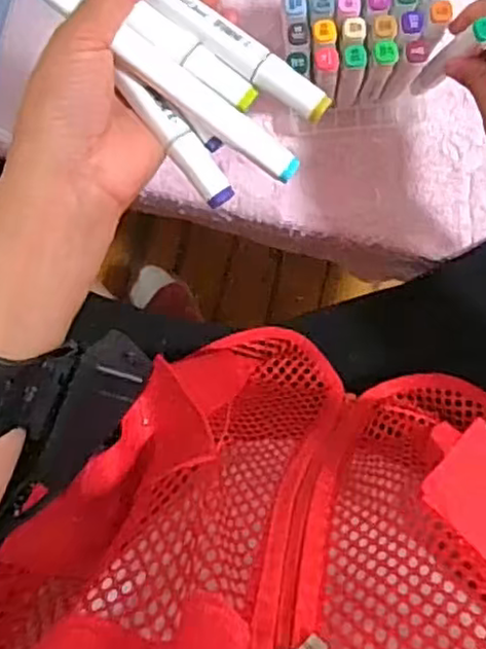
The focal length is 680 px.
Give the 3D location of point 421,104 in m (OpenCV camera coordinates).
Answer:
(0.144, -0.176, 0.518)

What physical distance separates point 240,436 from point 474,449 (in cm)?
13.7

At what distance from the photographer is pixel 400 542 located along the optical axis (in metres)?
0.331

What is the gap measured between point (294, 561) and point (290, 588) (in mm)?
17

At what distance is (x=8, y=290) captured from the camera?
30.3 centimetres

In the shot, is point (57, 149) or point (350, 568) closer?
point (57, 149)

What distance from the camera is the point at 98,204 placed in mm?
306

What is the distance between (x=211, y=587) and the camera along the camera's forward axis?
0.288 meters

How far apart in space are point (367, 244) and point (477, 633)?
0.321 m

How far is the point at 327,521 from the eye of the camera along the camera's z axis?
1.160ft

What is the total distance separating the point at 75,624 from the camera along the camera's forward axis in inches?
11.66

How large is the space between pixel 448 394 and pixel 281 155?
247 mm

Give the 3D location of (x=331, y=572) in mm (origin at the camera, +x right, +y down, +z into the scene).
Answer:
(38, 100, 322)

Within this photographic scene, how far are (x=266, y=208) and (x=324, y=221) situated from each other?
1.90 inches

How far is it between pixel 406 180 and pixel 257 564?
327 mm

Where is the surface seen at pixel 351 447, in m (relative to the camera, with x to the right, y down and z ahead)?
(0.065, 0.068, 0.433)

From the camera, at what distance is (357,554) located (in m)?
0.330

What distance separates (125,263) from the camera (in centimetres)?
105.0

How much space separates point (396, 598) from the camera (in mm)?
301
